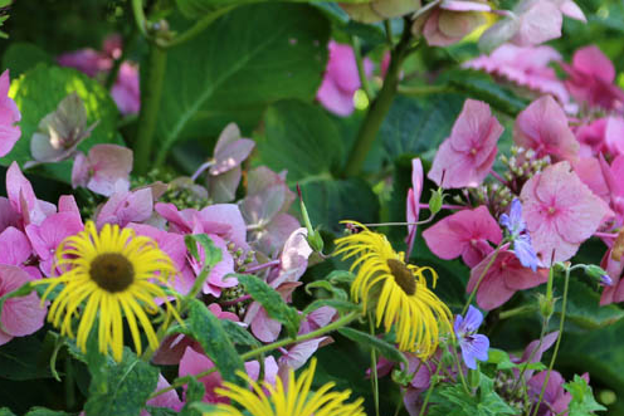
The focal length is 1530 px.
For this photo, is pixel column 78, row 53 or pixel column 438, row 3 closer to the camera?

Closer: pixel column 438, row 3

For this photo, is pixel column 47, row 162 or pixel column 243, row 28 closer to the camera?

Closer: pixel column 47, row 162

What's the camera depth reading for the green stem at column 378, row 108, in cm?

The depth is 83.7 centimeters.

